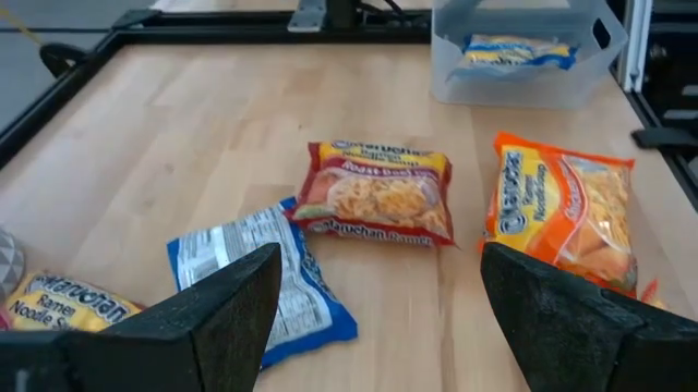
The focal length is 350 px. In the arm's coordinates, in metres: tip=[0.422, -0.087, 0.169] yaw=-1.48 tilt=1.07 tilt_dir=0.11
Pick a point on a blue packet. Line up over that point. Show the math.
Blue packet: pixel (313, 321)
Spot straight below the gripper: below the picture
Offset right in the picture ≈ -0.042 m
Offset up in the picture ≈ 0.040 m
Picture right, in the arm's axes = (cos(yaw), sin(yaw)) = (cos(-1.48), sin(-1.48)) = (0.091, -0.996)
Picture up, in the arm's axes = (-sin(yaw), cos(yaw)) = (0.996, 0.091)
Move = offset right · picture right + offset up · picture up = -0.042 · (0.091, -0.996) + 0.040 · (0.996, 0.091) = (0.036, 0.045) m
New position = tip + move = (0.422, -0.087) + (0.036, 0.045) = (0.458, -0.042) m
Distance to move = √(0.036² + 0.045²) = 0.058 m
Lined up to begin with (within 0.02 m)? 0.058 ≥ 0.02, so no
